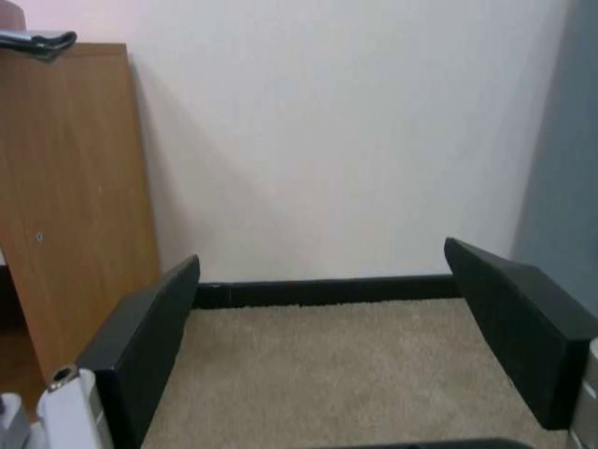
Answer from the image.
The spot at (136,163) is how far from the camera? approx. 582 millimetres
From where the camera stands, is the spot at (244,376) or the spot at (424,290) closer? the spot at (244,376)
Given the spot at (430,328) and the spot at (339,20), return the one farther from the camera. the spot at (430,328)
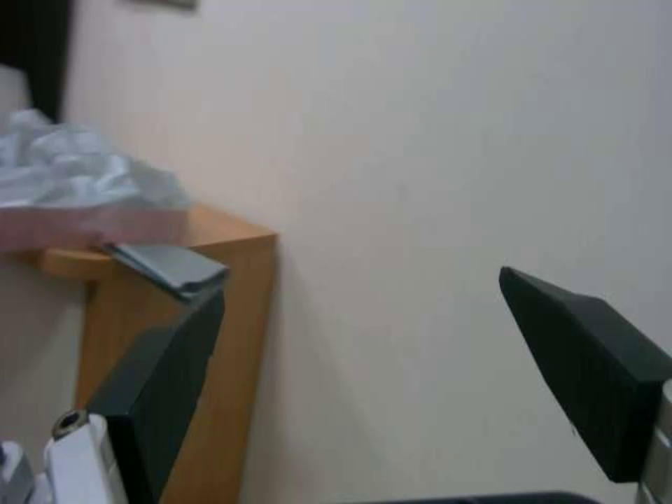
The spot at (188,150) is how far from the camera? approx. 600 millimetres
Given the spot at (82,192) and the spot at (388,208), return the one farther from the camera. the spot at (388,208)
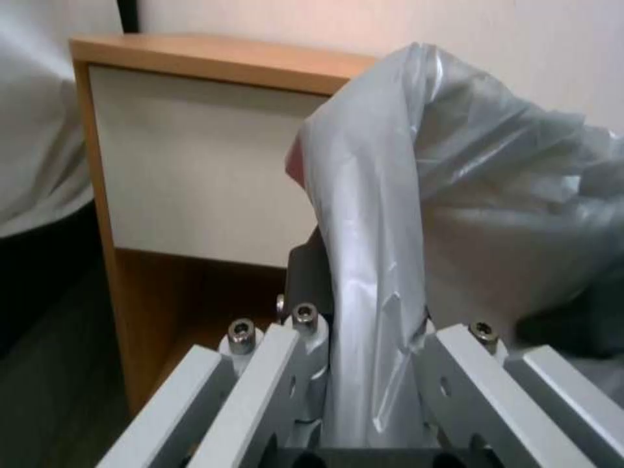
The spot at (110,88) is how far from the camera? approx. 290 millimetres
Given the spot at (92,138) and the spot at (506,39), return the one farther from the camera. the spot at (506,39)
